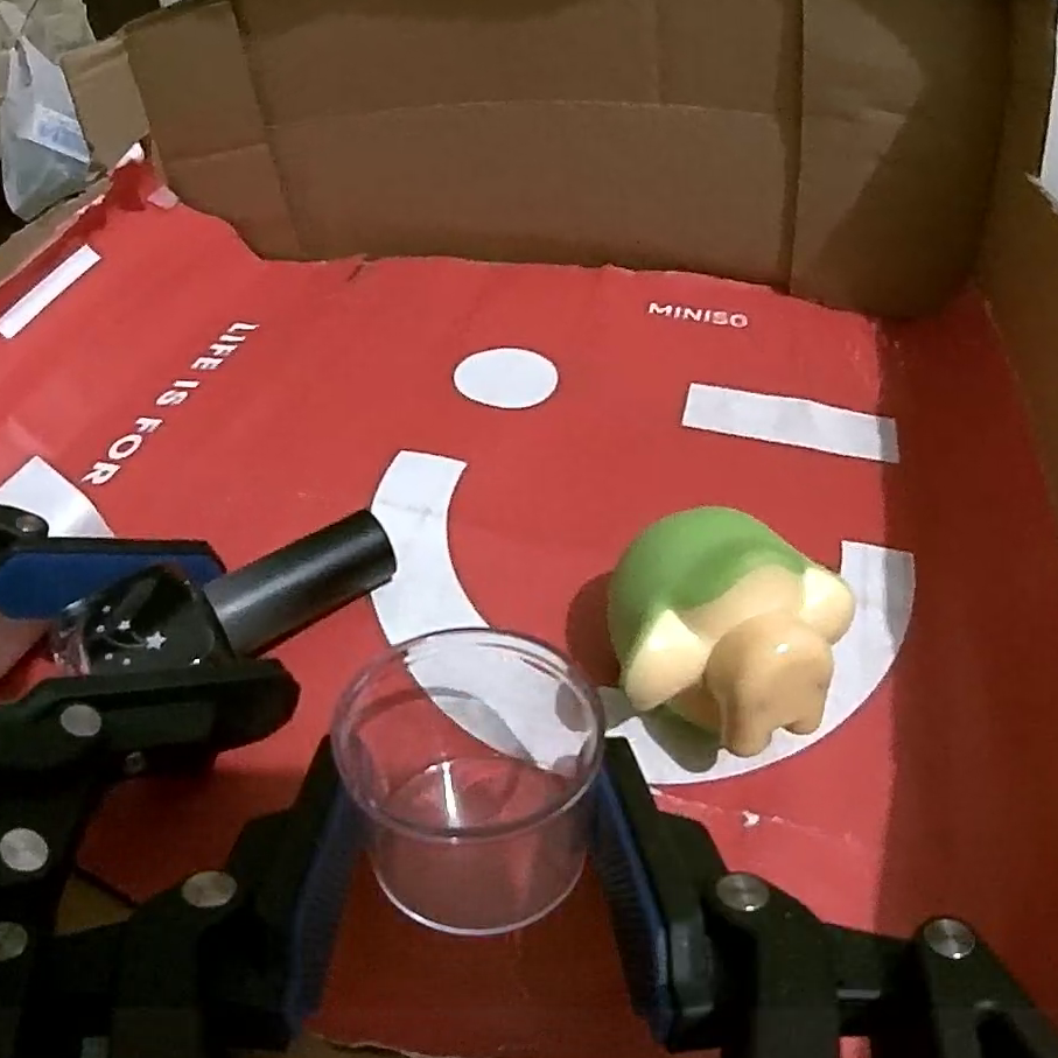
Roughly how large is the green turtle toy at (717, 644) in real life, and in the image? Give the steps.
Physical size: about 3.6 cm
Opposite edges: (685, 718), (770, 528)
Size in the image = sqrt((770 - 685)^2 + (718 - 528)^2) = 208 px
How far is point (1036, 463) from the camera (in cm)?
13.2
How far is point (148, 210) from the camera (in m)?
0.279
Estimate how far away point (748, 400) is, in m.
0.197
